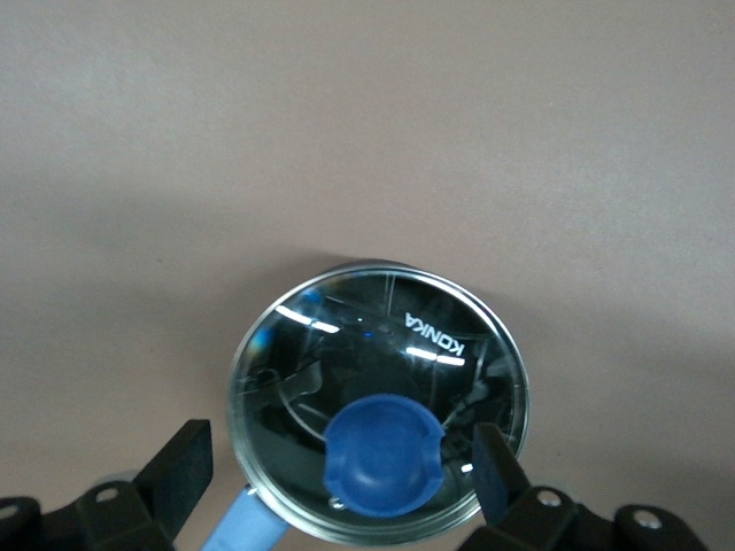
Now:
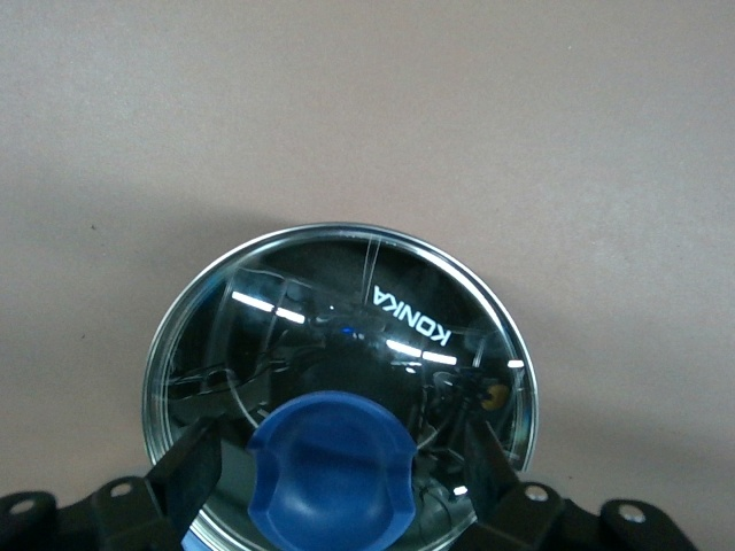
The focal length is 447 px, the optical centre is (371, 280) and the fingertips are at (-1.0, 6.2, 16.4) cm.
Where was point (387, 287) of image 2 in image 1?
[416, 313]
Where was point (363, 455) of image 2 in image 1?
[406, 438]
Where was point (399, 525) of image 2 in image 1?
[432, 487]
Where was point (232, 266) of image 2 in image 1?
[296, 299]
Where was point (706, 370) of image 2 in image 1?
[668, 362]
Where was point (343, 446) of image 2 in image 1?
[391, 433]
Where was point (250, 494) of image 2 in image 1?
[324, 469]
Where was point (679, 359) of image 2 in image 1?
[645, 355]
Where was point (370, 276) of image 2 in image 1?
[403, 304]
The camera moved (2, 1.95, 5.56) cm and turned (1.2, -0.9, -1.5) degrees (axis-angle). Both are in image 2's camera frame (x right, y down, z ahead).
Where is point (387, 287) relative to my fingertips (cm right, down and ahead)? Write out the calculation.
Same point in image 1: (416, 313)
Lens distortion: small
Corrected for the turn = (416, 313) rotated by (-1.2, 0.9, 1.5) degrees = (422, 324)
Disparity in y = 324 − 287 = 37 px
Pixels from centre = 324 − 280 = 44 px
Depth = (focal length × move down − pixels from centre × move ahead) / disparity = (447 × 1.95 − 44 × 5.56) / 37 = (871.65 − 244.64) / 37 = 627.01 / 37 = 16.9 cm
Right of the camera = (x − centre x) × depth / focal length = (387 − 371) × 16.9 / 447 = 0.6 cm
Down from the camera = (y − centre y) × depth / focal length = (287 − 280) × 16.9 / 447 = 0.3 cm
Offset = (right, down, depth) − fingertips = (0.6, 0.3, 16.9) − (-1.0, 6.2, 16.4) = (1.6, -5.9, 0.5) cm
Between the fingers? no
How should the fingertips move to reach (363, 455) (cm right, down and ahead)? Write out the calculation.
Same point in image 1: (406, 438)
Lens distortion: small
Corrected for the turn = (406, 438) rotated by (-1.2, 0.9, 1.5) degrees = (409, 450)
Disparity in x = 409 − 363 = 46 px
Pixels from centre = 409 − 371 = 38 px
Depth = (focal length × move right − pixels from centre × move ahead) / disparity = (447 × 2 − 38 × 5.56) / 46 = (894 − 211.28) / 46 = 682.72 / 46 = 14.8 cm
Right of the camera = (x − centre x) × depth / focal length = (363 − 371) × 14.8 / 447 = -0.3 cm
Down from the camera = (y − centre y) × depth / focal length = (455 − 280) × 14.8 / 447 = 5.8 cm
Offset = (right, down, depth) − fingertips = (-0.3, 5.8, 14.8) − (-1.0, 6.2, 16.4) = (0.7, -0.4, -1.6) cm
Between the fingers? yes
